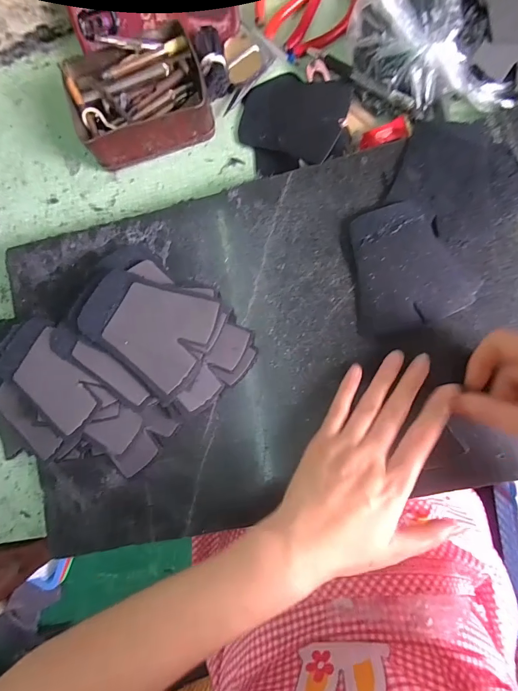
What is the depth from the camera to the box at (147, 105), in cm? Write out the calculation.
Edges: (73, 120), (202, 77)
Physical size parallel to the image plane ≈ 13.3 cm
Size in the image = sqrt((202 - 73)^2 + (120 - 77)^2) = 136 px
Focal length ≈ 350 px
Depth = focal length * physical size / size in the image = 350 * 13.3 / 136 = 34.2 cm
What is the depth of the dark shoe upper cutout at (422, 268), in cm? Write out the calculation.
Edges: (406, 201), (406, 330)
Physical size parallel to the image plane ≈ 10.8 cm
Size in the image = 330 - 201 = 129 px
Depth = focal length * physical size / size in the image = 350 * 10.8 / 129 = 29.3 cm
